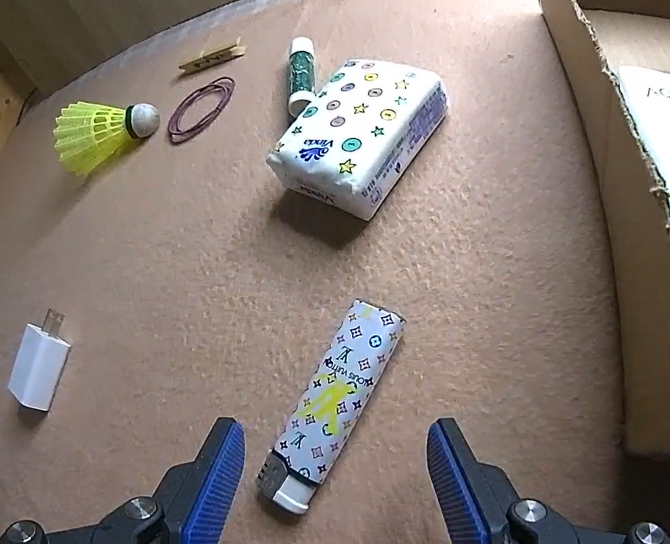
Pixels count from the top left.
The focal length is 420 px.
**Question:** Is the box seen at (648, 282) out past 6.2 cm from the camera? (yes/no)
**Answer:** Yes

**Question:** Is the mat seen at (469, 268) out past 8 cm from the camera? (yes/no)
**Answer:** Yes

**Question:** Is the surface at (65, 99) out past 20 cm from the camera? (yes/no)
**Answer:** Yes

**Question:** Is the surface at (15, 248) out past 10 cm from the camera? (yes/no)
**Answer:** Yes

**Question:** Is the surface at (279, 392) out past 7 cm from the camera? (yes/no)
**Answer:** Yes

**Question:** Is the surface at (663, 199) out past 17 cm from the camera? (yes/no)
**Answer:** No

